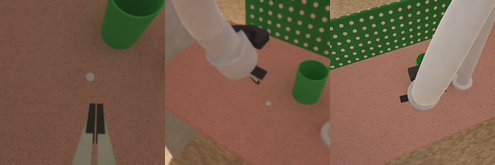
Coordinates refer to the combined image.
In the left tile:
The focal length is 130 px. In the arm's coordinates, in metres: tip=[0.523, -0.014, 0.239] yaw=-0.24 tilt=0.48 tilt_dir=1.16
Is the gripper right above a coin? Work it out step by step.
Coin: at (90, 76)
Where the gripper would land: (89, 106)
Error right in the picture ≈ -0.003 m
Error up in the picture ≈ 0.063 m
Picture right, in the arm's axes = (cos(yaw), sin(yaw)) = (cos(-0.24), sin(-0.24)) = (0.971, -0.238)
Picture up, in the arm's axes = (-sin(yaw), cos(yaw)) = (0.238, 0.971)
Move = error right × picture right + error up × picture up = -0.003 × (0.971, -0.238) + 0.063 × (0.238, 0.971) = (0.012, 0.062) m
New position = tip + move = (0.523, -0.014) + (0.012, 0.062) = (0.535, 0.048) m
Distance to move = √(0.012² + 0.062²) = 0.063 m
Lined up (within 0.02 m)? 0.063 ≥ 0.02, so no
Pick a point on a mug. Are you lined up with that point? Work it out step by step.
Mug: at (133, 3)
Where the gripper would land: (89, 106)
Error right in the picture ≈ 0.081 m
Error up in the picture ≈ 0.219 m
Picture right, in the arm's axes = (cos(yaw), sin(yaw)) = (cos(-0.24), sin(-0.24)) = (0.971, -0.238)
Picture up, in the arm's axes = (-sin(yaw), cos(yaw)) = (0.238, 0.971)
Move = error right × picture right + error up × picture up = 0.081 × (0.971, -0.238) + 0.219 × (0.238, 0.971) = (0.131, 0.193) m
New position = tip + move = (0.523, -0.014) + (0.131, 0.193) = (0.654, 0.179) m
Distance to move = √(0.131² + 0.193²) = 0.233 m
Lined up (within 0.02 m)? 0.233 ≥ 0.02, so no
